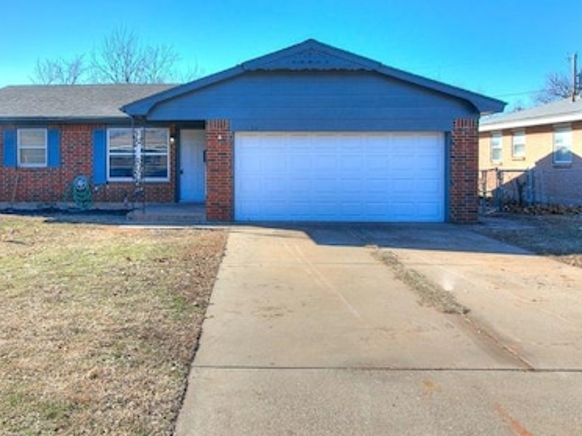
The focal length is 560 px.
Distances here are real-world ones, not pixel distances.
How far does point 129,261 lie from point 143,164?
9310 mm

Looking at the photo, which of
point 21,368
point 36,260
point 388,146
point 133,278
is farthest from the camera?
point 388,146

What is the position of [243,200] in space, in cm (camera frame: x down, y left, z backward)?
(-41, 116, -1331)

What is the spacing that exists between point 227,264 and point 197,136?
963 centimetres

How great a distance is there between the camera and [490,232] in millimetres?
12005

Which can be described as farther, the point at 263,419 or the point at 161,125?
the point at 161,125

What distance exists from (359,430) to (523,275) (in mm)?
5256

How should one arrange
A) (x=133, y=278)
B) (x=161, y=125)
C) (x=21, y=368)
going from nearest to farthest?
(x=21, y=368) < (x=133, y=278) < (x=161, y=125)

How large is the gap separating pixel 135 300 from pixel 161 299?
11.2 inches

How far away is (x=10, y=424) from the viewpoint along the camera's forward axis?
302 cm

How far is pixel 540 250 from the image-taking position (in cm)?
974

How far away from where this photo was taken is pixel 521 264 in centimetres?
842

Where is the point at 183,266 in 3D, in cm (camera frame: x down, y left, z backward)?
(68, 152, -778)

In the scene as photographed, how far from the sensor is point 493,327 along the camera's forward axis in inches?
205

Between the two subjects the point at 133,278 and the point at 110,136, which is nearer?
the point at 133,278

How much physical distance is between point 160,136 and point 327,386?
14066mm

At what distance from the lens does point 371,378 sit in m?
3.90

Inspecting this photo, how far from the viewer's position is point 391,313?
5.63 m

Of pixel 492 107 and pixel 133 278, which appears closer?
pixel 133 278

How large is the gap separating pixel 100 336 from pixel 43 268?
11.4 feet

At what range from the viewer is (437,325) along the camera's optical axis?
5200 mm

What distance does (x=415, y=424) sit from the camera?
3241 millimetres

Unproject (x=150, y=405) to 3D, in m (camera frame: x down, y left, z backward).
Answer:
(1.14, 0.86, -3.35)
